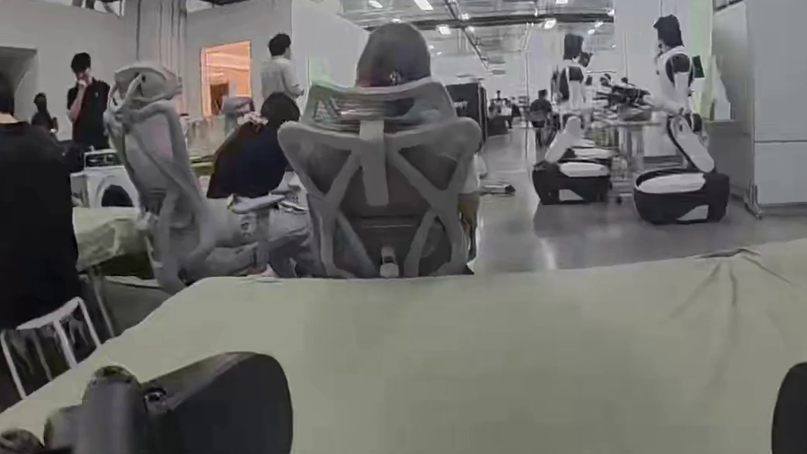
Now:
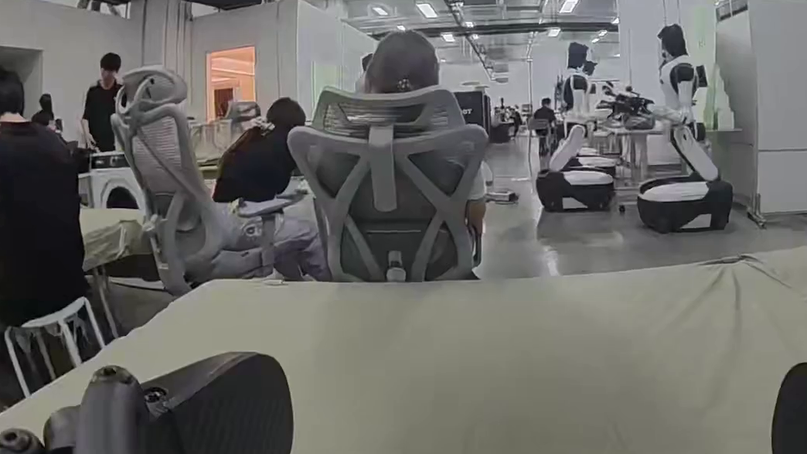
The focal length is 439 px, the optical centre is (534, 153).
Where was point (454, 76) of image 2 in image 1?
[449, 69]
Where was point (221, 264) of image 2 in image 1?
[215, 261]
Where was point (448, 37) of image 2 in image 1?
[444, 29]
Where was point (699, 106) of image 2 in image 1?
[696, 97]
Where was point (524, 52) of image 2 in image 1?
[520, 43]
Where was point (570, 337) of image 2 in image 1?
[564, 333]
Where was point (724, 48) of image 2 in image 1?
[720, 39]
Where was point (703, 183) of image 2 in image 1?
[700, 175]
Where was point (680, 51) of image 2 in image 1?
[676, 42]
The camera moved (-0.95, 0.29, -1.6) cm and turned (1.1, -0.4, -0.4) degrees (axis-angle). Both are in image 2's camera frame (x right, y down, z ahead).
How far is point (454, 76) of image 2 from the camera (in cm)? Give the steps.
Match in image 1: (449, 69)
Lens distortion: small
Corrected for the turn = (449, 69) rotated by (-1.1, 0.4, 0.4) degrees = (453, 77)
Disparity in x = 453 - 454 = -1 px, too small to triangulate
Depth ≈ 764.5 cm
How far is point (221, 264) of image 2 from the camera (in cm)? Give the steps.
Match in image 1: (215, 261)
Lens distortion: too large to triangulate
Depth ≈ 129.4 cm
